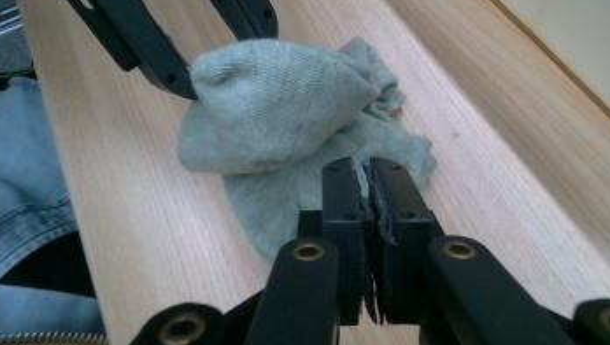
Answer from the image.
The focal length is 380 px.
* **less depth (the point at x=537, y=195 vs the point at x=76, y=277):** the point at x=537, y=195
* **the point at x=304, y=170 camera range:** 147 mm
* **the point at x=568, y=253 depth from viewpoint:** 136 mm
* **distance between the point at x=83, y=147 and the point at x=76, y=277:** 78 mm
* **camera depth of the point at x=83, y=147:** 185 mm
